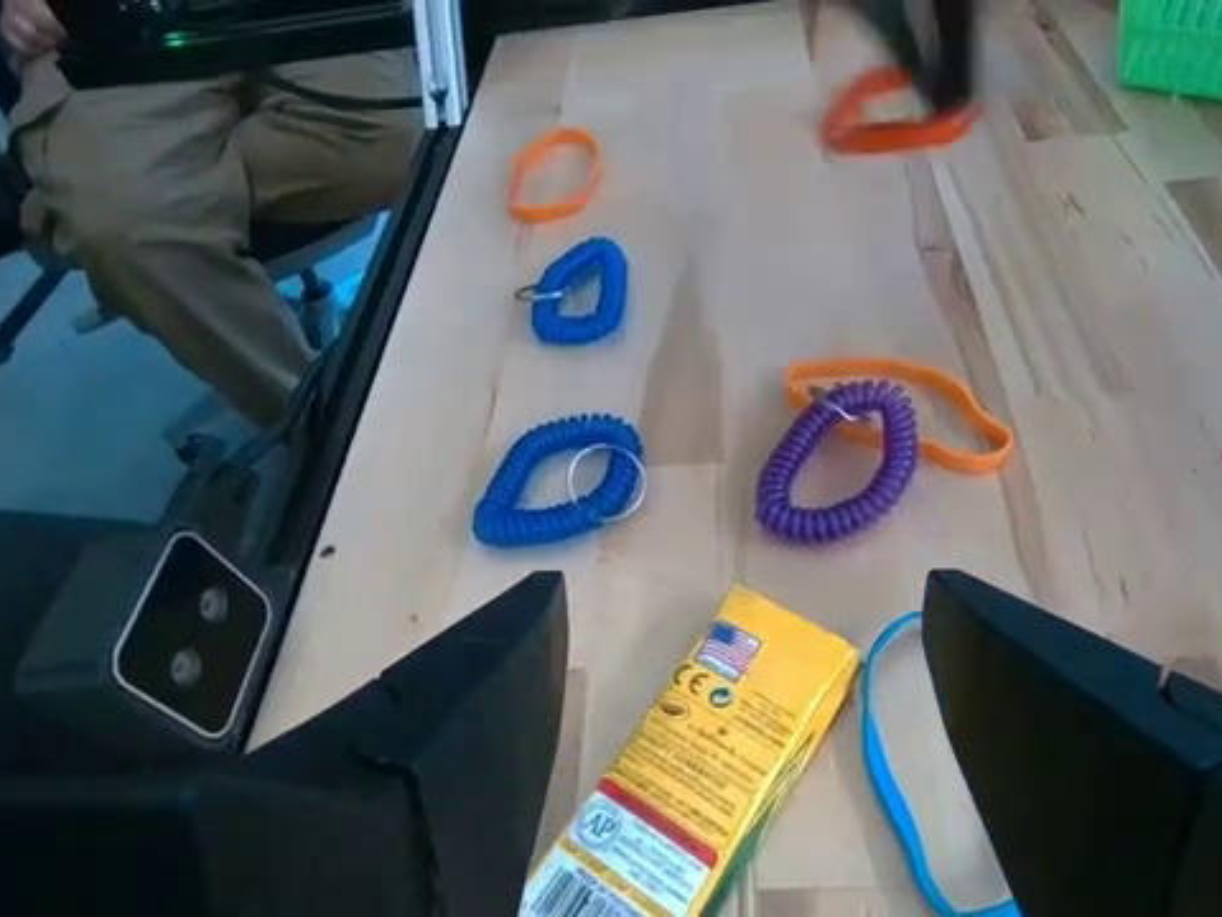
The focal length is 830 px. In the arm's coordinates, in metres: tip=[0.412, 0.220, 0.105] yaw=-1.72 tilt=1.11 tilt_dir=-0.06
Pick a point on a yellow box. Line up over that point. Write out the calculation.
Yellow box: at (653, 852)
Going straight down, the gripper lands at: (819, 854)
Offset right in the picture: about -0.035 m
Offset up in the picture: about -0.002 m
Picture right, in the arm's axes = (cos(yaw), sin(yaw)) = (cos(-1.72), sin(-1.72)) = (-0.149, -0.989)
Picture up, in the arm's axes = (-sin(yaw), cos(yaw)) = (0.989, -0.149)
Move = offset right * picture right + offset up * picture up = -0.035 * (-0.149, -0.989) + (-0.002) * (0.989, -0.149) = (0.003, 0.035) m
Target = tip + move = (0.412, 0.220) + (0.003, 0.035) = (0.415, 0.255) m
Distance to move = sqrt(0.003^2 + 0.035^2) = 0.035 m
Already lined up (within 0.02 m)? 0.035 >= 0.02, so no
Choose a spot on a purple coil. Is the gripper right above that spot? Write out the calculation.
Purple coil: at (800, 523)
Going straight down, the gripper lands at: (819, 854)
Offset right in the picture: about 0.005 m (measured parallel to the ground, though from here the point appears left of the landing spot)
Offset up in the picture: about 0.088 m
Picture right, in the arm's axes = (cos(yaw), sin(yaw)) = (cos(-1.72), sin(-1.72)) = (-0.149, -0.989)
Picture up, in the arm's axes = (-sin(yaw), cos(yaw)) = (0.989, -0.149)
Move = offset right * picture right + offset up * picture up = 0.005 * (-0.149, -0.989) + 0.088 * (0.989, -0.149) = (0.086, -0.018) m
Target = tip + move = (0.412, 0.220) + (0.086, -0.018) = (0.498, 0.202) m
Distance to move = sqrt(0.086^2 + (-0.018)^2) = 0.088 m
Lined up (within 0.02 m)? 0.088 >= 0.02, so no
